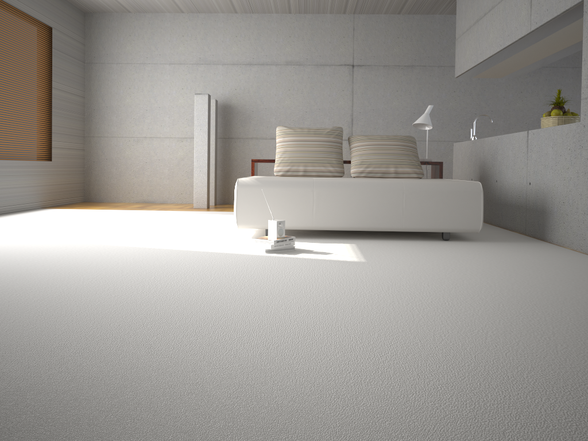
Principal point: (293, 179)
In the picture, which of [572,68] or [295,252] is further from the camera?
[572,68]

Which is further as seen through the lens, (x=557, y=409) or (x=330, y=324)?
(x=330, y=324)

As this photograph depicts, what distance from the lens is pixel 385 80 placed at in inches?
327

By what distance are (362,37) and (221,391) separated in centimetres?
760

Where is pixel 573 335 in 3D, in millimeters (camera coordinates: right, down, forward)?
(1063, 591, 1932)

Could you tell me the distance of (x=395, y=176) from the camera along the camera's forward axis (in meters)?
5.53

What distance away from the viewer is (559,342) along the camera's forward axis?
185cm

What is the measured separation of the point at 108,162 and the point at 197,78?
6.69 feet

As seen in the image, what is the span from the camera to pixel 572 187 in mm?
4076

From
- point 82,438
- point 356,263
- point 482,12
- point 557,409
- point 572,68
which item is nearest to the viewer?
point 82,438

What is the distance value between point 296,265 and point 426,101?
579 cm

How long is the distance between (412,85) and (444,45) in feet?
2.68

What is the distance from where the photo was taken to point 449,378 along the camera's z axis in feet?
4.97

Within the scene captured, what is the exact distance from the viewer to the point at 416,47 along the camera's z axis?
8273 mm

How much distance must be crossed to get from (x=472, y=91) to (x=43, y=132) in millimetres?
6614

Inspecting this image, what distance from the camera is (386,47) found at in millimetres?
8287

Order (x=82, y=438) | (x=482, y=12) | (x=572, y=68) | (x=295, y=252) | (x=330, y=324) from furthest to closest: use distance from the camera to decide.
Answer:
(x=572, y=68)
(x=482, y=12)
(x=295, y=252)
(x=330, y=324)
(x=82, y=438)

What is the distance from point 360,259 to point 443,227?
1.23 metres

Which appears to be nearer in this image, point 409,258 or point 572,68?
point 409,258

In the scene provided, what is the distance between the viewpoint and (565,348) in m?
1.79

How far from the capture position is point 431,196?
4357 millimetres

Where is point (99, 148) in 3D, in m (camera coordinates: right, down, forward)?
(-3.24, -0.52, 8.46)

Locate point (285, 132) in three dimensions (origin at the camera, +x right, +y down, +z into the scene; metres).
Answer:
(-0.10, -0.55, 5.91)
